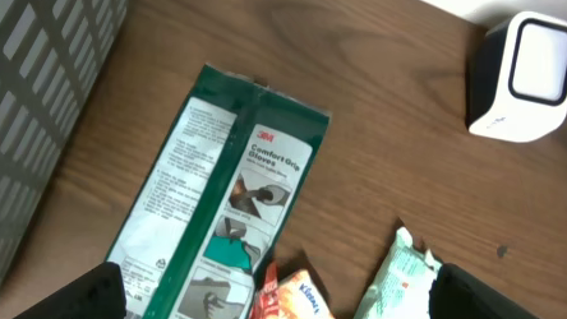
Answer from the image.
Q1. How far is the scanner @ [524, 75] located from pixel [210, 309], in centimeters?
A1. 38.3 cm.

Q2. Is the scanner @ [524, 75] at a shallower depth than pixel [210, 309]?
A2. No.

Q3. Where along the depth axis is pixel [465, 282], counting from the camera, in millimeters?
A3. 84 mm.

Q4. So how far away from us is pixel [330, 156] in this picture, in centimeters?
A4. 43.5 cm.

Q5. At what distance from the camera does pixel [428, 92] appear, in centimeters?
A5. 48.2 cm.

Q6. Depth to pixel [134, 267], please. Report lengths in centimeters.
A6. 35.4 cm.

